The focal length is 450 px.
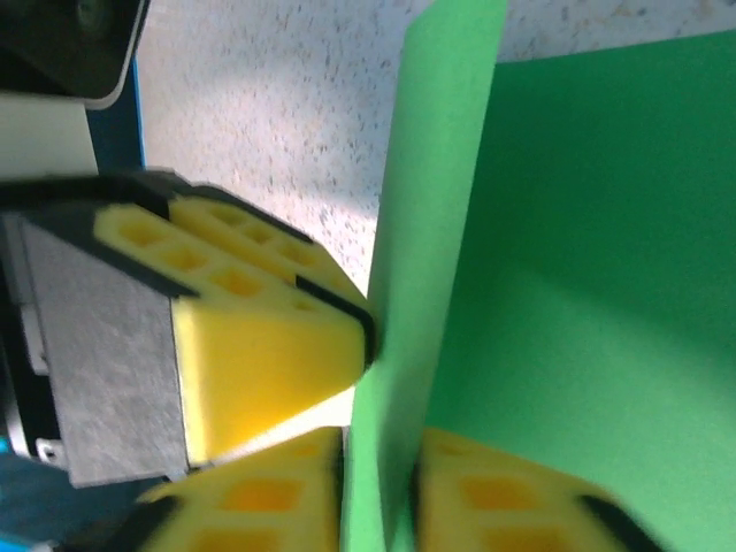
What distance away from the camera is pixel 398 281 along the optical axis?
9.0cm

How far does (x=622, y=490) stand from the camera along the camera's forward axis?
0.115 m

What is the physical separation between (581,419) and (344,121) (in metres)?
0.150

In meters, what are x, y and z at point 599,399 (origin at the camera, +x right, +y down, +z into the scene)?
(0.060, 0.031, 0.116)

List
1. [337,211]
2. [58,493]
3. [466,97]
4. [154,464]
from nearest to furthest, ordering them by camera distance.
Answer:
1. [466,97]
2. [154,464]
3. [337,211]
4. [58,493]

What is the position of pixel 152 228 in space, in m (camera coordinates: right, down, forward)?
(-0.048, -0.012, 0.098)

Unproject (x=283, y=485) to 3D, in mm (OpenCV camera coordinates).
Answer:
(-13, 32, 69)

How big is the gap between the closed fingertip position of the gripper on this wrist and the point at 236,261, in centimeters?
5.0

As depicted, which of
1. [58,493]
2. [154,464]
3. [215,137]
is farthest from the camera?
[58,493]

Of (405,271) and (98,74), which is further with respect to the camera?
(98,74)

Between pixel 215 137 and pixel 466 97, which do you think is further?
pixel 215 137

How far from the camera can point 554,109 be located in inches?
4.58

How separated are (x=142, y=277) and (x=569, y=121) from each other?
10.5 centimetres

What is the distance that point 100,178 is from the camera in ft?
0.390

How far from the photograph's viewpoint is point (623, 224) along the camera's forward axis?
106mm

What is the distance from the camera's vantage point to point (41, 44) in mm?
97

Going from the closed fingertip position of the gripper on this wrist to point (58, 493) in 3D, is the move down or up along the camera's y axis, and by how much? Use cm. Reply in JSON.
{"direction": "down", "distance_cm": 28.7}

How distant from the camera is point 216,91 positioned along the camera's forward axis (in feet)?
1.080

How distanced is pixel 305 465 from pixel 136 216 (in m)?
0.066

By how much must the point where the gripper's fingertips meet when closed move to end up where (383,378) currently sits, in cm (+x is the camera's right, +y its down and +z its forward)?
(0.1, -1.4, 0.0)

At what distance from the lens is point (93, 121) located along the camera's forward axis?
604 mm

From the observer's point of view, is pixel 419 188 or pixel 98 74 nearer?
pixel 419 188

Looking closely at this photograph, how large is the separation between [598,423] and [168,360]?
0.346 feet

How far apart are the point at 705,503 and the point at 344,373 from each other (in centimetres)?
8.6

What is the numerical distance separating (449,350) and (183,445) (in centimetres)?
9.5

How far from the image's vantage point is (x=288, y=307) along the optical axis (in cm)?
8.9

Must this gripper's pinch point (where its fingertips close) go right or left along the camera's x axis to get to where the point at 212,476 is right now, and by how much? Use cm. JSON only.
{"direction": "left", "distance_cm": 2.6}
